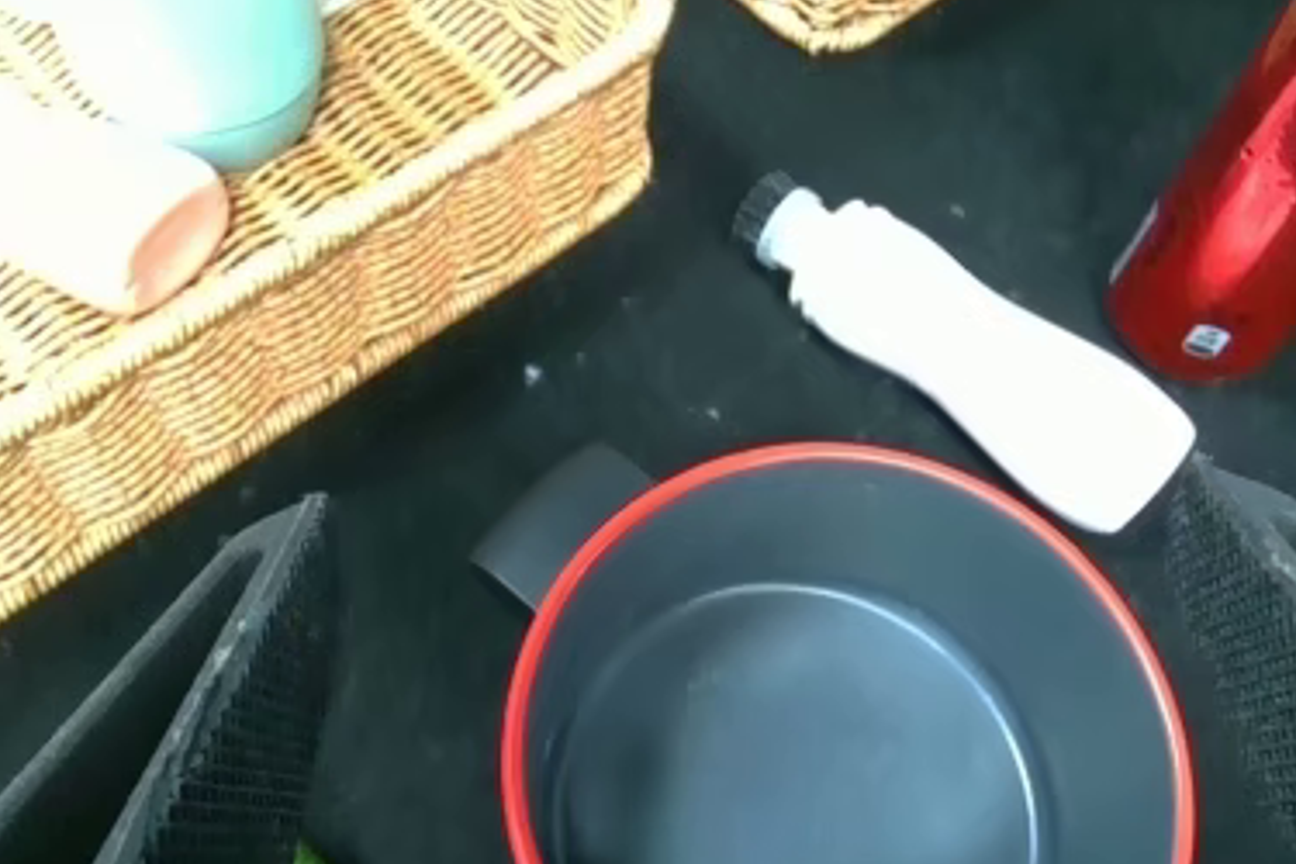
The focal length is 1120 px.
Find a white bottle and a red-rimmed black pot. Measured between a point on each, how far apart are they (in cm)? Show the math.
White bottle: pixel (1069, 416), depth ≈ 31.4 cm
Red-rimmed black pot: pixel (851, 786), depth ≈ 29.9 cm
Difference in the image plane ≈ 12.0 cm
Depth difference = 31.4 − 29.9 = 1.5 cm
Straight-line distance = √(difference in the image plane² + depth difference²) = √(12.0² + 1.5²) = 12.1 cm
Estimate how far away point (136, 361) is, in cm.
26.4
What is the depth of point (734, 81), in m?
0.402
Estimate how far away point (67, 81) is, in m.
0.365
